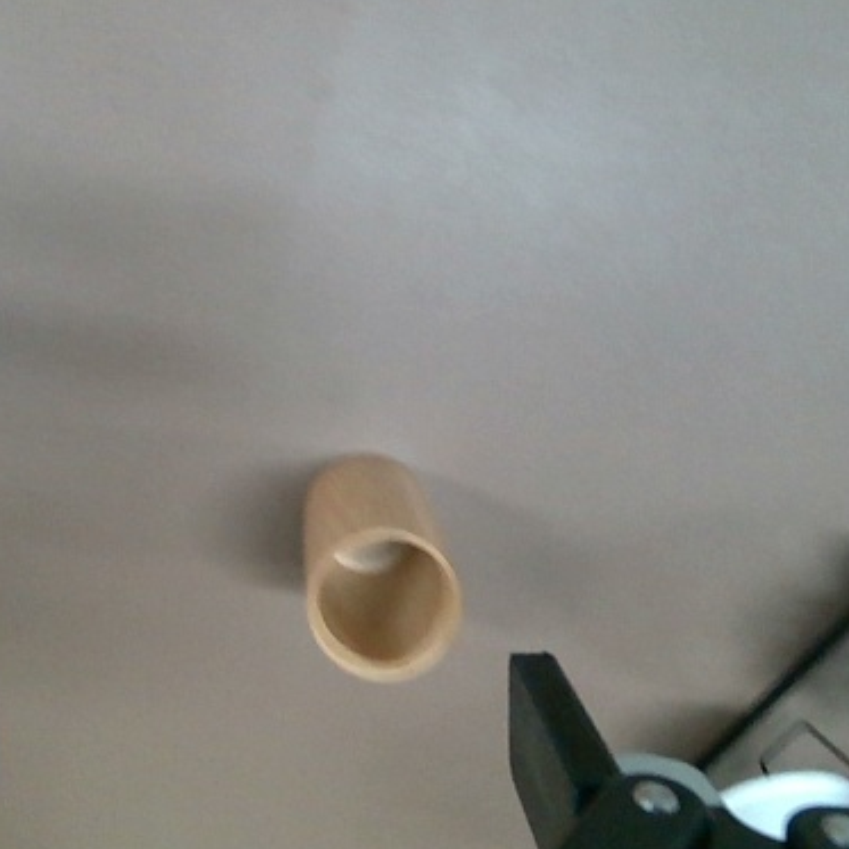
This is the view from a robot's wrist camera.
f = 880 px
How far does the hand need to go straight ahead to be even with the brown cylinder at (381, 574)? ~36.5 cm
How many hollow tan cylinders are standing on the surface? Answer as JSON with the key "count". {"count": 1}
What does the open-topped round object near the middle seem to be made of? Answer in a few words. Wood or bamboo
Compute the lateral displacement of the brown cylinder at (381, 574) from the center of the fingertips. 5.6 cm right
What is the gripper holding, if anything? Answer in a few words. Nothing visible
